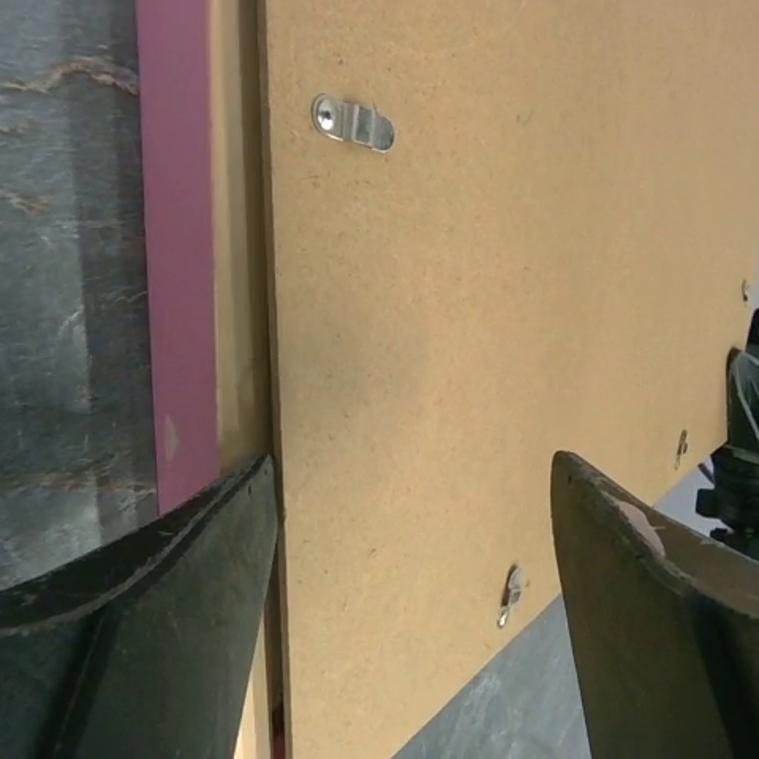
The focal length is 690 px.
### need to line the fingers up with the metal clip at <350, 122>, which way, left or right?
left

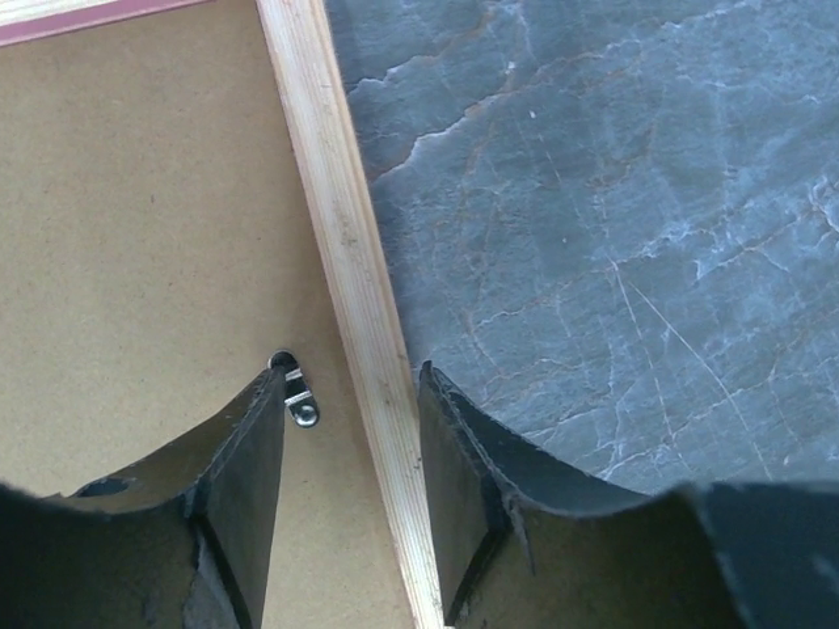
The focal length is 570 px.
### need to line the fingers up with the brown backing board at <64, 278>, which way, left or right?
left

